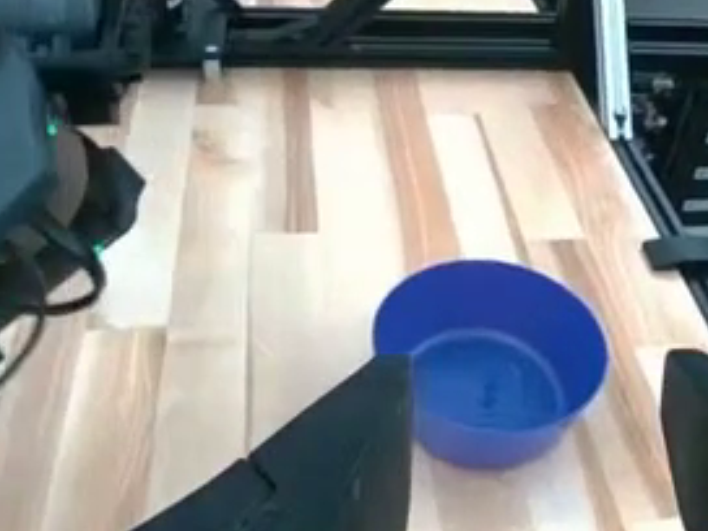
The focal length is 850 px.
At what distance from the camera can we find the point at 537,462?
428mm

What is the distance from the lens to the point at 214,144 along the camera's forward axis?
64.3 cm

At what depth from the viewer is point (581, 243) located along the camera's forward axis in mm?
565

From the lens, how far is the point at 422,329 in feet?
1.57

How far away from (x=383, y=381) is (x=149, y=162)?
1.820 ft

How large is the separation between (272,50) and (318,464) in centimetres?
68.5

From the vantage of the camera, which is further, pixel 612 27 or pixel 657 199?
pixel 612 27

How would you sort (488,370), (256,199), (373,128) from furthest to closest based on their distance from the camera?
(373,128) → (256,199) → (488,370)

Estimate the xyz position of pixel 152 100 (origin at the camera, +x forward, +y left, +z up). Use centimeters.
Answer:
(68.6, 15.5, 13.0)

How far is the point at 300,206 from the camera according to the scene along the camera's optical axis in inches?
23.13

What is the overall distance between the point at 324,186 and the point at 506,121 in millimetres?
175

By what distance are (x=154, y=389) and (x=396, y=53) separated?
396 mm

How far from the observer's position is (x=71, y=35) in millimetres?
307

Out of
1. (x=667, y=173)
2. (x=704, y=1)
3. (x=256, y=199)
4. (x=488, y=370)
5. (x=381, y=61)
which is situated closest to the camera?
(x=488, y=370)

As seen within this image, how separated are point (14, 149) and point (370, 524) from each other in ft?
0.59

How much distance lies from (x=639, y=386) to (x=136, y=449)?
0.27 meters

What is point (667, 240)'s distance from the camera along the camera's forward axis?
558mm

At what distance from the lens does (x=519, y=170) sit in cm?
63.0

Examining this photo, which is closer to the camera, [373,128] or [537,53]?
[373,128]

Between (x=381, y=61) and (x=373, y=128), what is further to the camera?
(x=381, y=61)

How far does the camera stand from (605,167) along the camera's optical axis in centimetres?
63.6

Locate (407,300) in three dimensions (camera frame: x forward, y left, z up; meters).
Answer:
(0.464, -0.031, -0.019)

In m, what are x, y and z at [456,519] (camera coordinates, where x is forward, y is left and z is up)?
(0.403, -0.050, -0.122)
